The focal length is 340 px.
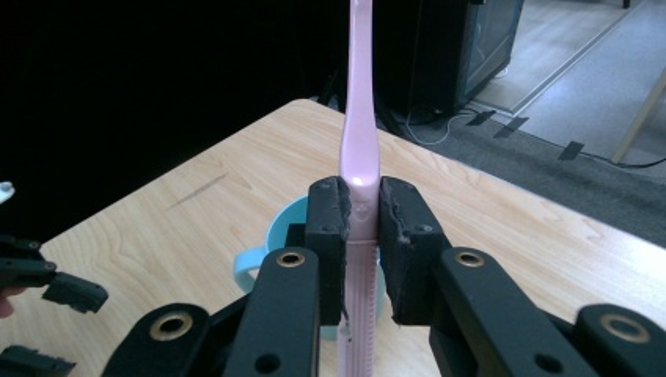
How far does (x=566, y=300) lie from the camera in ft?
0.93

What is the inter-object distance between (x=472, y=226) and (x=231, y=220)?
0.27 meters

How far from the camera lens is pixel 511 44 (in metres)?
1.79

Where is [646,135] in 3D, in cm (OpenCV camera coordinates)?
(127.3, -21.2, 137.5)

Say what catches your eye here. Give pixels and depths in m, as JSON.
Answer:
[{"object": "pink toothbrush", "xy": [360, 142], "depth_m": 0.089}]

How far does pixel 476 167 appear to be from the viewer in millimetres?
1351

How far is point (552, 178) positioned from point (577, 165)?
0.423 feet

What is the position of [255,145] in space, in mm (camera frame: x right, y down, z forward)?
(-113, -63, 502)

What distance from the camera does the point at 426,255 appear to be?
0.241 ft

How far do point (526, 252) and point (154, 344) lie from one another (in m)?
0.34

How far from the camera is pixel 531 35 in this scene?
215.8cm

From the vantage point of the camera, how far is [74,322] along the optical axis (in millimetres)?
324

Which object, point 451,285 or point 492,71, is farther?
point 492,71

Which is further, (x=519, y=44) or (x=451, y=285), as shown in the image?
(x=519, y=44)

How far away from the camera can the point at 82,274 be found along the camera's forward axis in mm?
366

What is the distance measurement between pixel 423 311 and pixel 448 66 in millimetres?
1482

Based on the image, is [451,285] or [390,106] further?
[390,106]

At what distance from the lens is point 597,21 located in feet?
7.24
